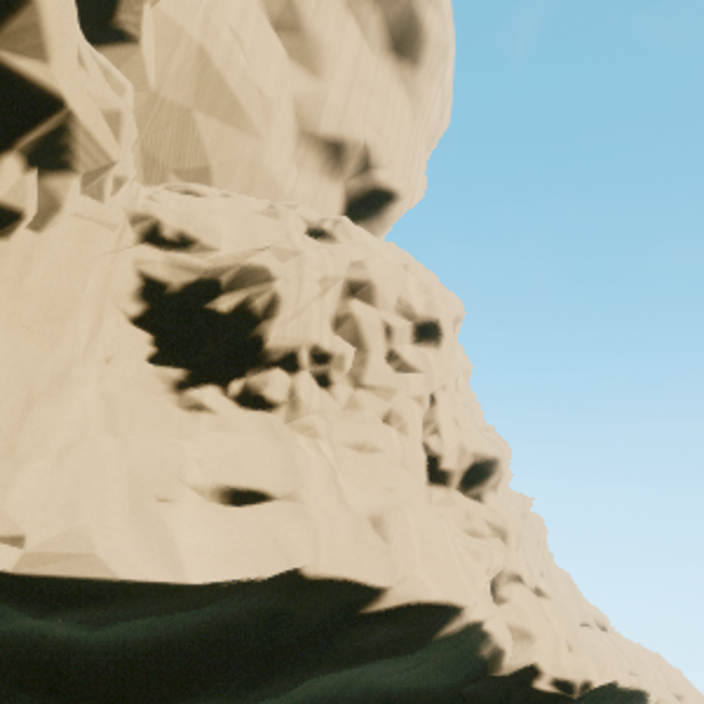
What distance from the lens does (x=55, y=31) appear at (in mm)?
9220

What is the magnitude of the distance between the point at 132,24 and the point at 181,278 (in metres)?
6.57

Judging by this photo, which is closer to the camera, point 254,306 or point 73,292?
point 73,292

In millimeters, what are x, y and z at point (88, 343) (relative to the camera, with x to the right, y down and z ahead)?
(-3610, -141, 9899)

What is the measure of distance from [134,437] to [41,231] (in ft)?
15.2

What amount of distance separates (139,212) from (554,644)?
10.3 metres

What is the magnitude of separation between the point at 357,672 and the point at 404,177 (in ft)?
64.2

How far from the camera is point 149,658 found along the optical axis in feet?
22.9

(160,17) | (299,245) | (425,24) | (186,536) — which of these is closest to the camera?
(186,536)

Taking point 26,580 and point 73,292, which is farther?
point 73,292

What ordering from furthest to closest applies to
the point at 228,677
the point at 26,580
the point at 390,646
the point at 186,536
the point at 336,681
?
the point at 336,681
the point at 390,646
the point at 228,677
the point at 186,536
the point at 26,580

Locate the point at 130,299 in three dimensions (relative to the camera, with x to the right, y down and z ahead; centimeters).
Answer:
(-357, -87, 1163)

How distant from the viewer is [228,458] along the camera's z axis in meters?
8.20

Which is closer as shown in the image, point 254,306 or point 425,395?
point 254,306

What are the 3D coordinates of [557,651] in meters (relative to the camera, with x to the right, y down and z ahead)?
(3.25, 4.79, 13.15)

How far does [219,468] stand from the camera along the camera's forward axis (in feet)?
26.1

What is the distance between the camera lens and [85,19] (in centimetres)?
1413

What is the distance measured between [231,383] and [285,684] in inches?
167

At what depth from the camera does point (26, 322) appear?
30.8 ft

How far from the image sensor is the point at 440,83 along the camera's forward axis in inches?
1142

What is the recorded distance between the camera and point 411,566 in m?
8.02

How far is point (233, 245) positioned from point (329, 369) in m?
3.30

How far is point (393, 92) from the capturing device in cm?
2617
